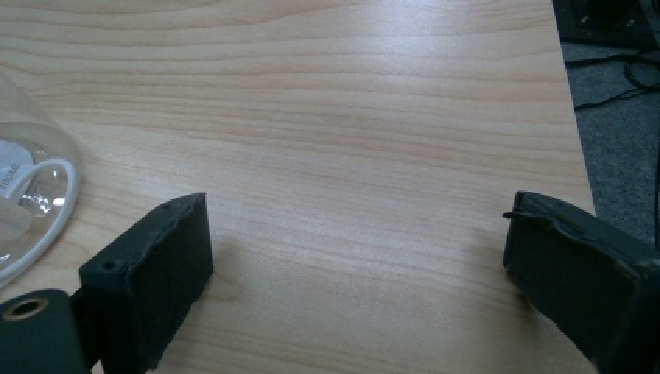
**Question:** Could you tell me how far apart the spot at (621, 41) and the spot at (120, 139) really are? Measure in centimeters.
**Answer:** I get 157.5 centimeters.

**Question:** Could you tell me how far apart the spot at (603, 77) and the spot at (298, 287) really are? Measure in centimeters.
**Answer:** I get 140.4 centimeters.

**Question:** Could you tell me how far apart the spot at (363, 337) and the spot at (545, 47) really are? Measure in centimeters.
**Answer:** I get 13.8 centimeters.

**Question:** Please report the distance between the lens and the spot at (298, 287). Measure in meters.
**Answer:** Approximately 0.097 meters.

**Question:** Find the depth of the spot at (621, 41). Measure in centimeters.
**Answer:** I'd say 115.9 centimeters.

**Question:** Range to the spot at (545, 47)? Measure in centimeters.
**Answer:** The depth is 14.2 centimeters.

